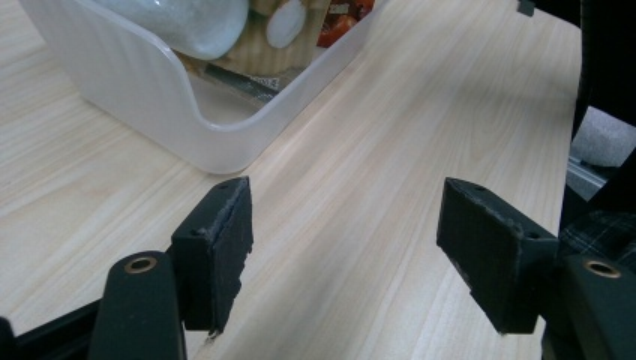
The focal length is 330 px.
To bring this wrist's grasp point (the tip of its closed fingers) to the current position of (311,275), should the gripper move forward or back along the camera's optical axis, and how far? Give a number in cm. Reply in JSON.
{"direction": "forward", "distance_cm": 5.9}

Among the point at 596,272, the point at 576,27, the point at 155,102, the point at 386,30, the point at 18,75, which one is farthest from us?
the point at 576,27

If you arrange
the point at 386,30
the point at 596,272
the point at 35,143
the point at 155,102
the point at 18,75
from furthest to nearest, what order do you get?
the point at 386,30, the point at 18,75, the point at 35,143, the point at 155,102, the point at 596,272

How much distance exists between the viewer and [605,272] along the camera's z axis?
62mm

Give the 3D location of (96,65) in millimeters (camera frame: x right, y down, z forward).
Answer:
(-110, -57, 161)

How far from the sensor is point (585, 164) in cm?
128.2

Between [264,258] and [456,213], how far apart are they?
0.11 metres

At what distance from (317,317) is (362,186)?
3.43 inches

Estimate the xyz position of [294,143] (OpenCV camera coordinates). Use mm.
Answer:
(-15, -25, 223)

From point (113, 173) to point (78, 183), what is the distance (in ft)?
0.06

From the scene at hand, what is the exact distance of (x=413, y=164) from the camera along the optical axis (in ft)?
0.76

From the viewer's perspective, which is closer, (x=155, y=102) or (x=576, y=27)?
(x=155, y=102)

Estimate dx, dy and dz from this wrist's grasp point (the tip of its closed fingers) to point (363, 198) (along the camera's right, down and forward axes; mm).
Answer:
(19, 6, 95)

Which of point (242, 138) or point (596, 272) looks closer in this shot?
point (596, 272)

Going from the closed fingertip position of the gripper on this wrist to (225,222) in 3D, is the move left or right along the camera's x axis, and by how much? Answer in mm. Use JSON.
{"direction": "left", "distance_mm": 32}

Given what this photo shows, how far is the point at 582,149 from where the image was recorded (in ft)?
4.38

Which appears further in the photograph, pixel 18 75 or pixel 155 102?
pixel 18 75

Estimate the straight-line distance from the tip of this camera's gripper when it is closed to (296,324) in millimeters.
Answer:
80

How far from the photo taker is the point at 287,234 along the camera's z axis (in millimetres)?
183

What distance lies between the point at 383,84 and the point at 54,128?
238 mm

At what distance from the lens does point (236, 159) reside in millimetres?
181

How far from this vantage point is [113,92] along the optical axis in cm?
17.4

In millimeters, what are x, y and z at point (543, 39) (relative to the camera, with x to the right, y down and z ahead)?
(280, -172, 397)

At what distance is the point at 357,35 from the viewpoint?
250 mm

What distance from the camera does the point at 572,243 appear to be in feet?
0.95

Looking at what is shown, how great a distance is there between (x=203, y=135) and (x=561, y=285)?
0.14 metres

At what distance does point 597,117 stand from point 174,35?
76.11 inches
